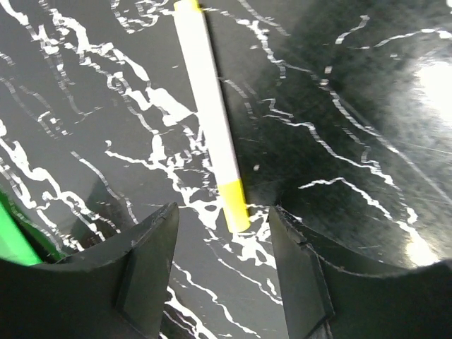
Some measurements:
Relative to my fingers, the yellow-capped marker seen at column 188, row 17 is on my left.
Ignoring sideways offset, the yellow-capped marker seen at column 188, row 17 is ahead of the fingertips along the gripper's axis by 2.4 inches.
